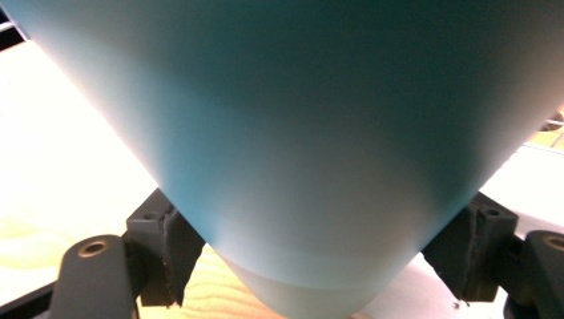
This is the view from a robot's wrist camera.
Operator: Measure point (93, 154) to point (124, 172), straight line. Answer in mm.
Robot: approximately 36 millimeters
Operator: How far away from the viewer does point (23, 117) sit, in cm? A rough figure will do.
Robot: approximately 26 centimeters
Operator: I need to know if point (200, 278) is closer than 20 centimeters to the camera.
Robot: yes
